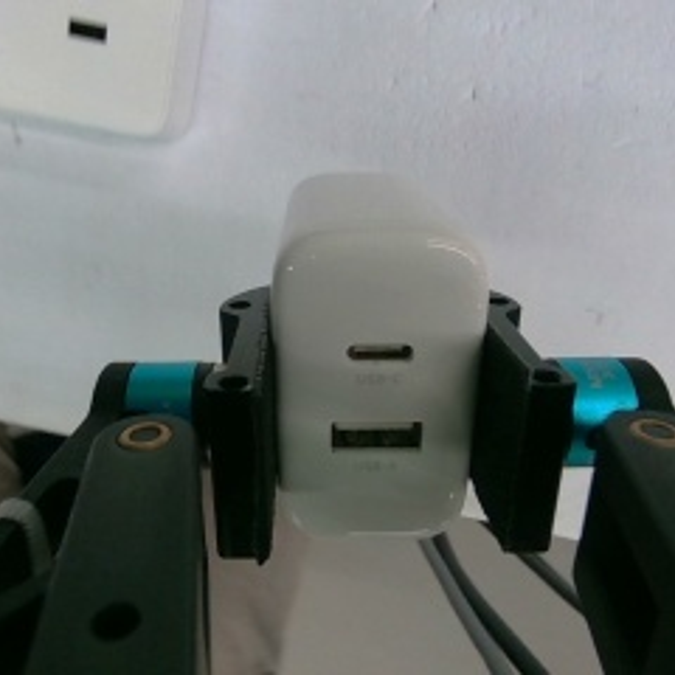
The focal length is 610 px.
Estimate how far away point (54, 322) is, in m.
0.254
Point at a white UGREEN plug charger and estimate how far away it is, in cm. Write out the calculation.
Position in the image: (381, 288)
Edges: (278, 352), (478, 357)
Size in pixels = √((478 - 278)² + (357 - 352)²) = 200 px
Real size ≈ 3.1 cm
Depth = focal length × real size / size in pixels = 610 × 3.1 / 200 = 9.5 cm
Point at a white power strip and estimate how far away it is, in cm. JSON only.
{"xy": [74, 63], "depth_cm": 19.6}
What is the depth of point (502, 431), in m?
0.090
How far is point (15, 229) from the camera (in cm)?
24.3
